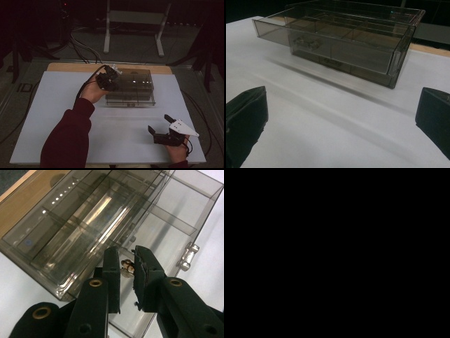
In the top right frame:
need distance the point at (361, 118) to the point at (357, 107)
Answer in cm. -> 2.1
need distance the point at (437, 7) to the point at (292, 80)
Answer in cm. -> 180.2
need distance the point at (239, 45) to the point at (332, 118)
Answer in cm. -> 33.1
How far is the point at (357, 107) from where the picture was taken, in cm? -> 22.5
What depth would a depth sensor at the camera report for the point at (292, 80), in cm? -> 26.8
